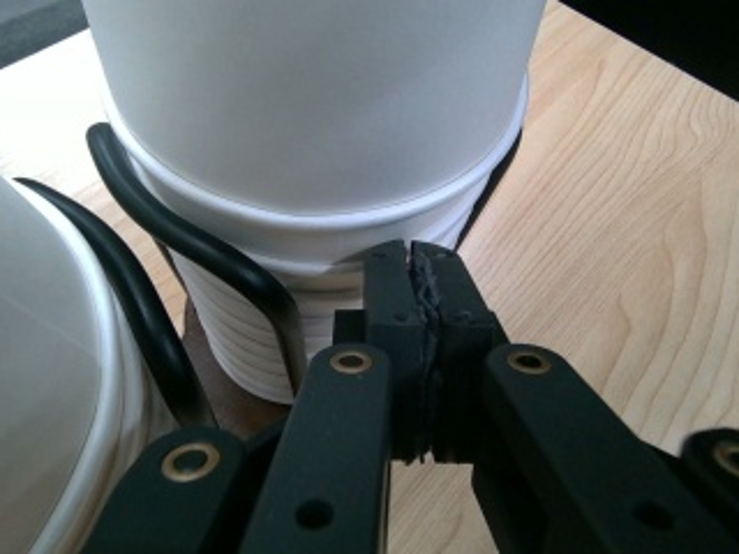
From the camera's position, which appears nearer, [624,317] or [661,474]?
[661,474]

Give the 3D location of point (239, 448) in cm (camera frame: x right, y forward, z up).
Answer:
(-1.6, 6.0, -2.1)

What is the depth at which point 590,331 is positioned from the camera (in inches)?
9.84

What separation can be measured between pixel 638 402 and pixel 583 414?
0.201 m

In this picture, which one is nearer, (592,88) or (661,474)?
(661,474)

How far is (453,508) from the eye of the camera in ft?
0.661

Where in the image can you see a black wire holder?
(204, 248)

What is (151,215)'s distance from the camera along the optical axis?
10.3 cm

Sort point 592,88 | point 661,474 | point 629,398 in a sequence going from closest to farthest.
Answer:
point 661,474, point 629,398, point 592,88

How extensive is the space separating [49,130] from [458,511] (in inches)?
11.17

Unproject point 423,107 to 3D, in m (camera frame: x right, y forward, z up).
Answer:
(0.009, 0.088, 0.030)

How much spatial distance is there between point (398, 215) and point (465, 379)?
0.033m

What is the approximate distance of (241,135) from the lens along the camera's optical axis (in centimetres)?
8.7

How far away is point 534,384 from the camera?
69 mm

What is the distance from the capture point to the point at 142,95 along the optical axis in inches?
3.53

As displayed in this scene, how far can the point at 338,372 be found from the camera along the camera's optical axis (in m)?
0.071

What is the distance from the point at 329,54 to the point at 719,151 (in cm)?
34.8

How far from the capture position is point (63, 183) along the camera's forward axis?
0.254 metres
